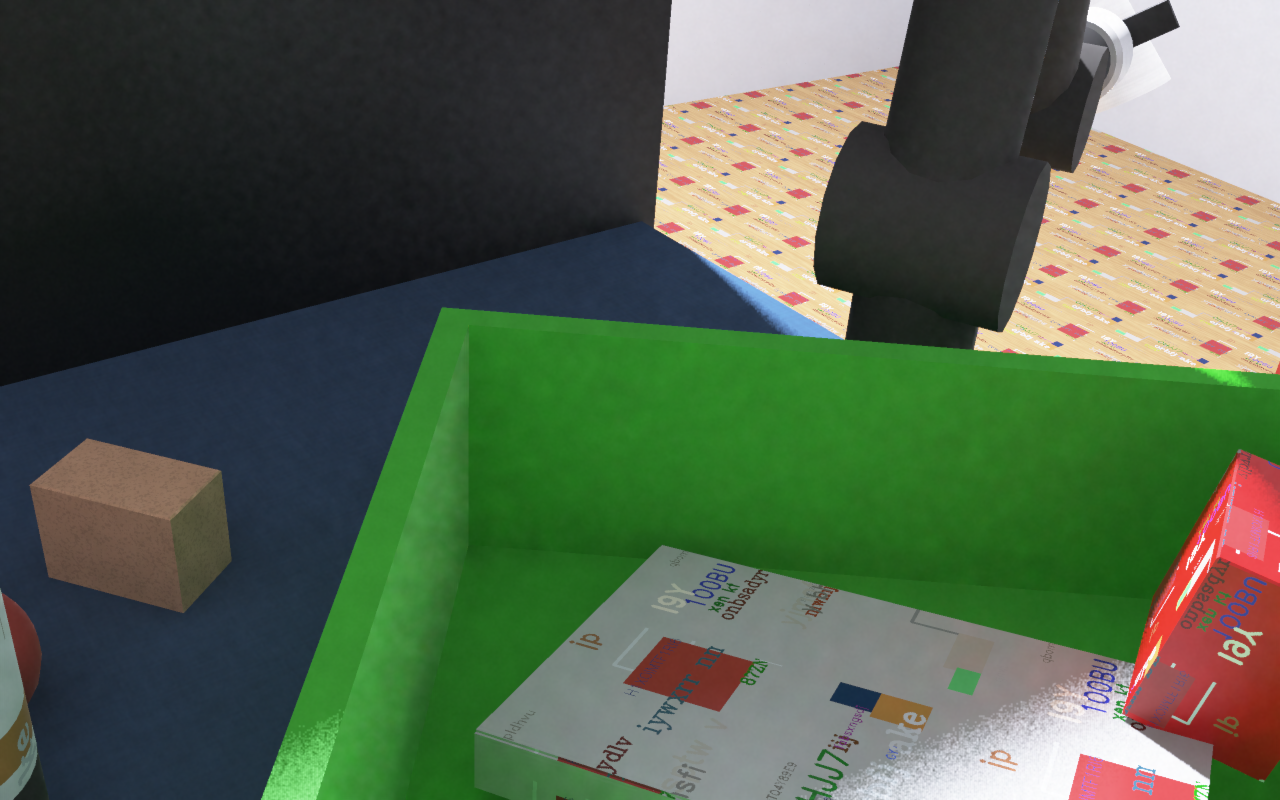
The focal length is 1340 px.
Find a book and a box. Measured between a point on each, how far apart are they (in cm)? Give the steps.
Book: pixel (817, 704), depth ≈ 48.7 cm
Box: pixel (1220, 627), depth ≈ 45.3 cm
Gap across the image ≈ 13.6 cm
Depth gap = 48.7 − 45.3 = 3.4 cm
Total distance = √(gap across the image² + depth gap²) = √(13.6² + 3.4²) = 14.0 cm
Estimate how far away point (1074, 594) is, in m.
0.626
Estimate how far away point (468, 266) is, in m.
0.884
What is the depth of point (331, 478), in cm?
67.0
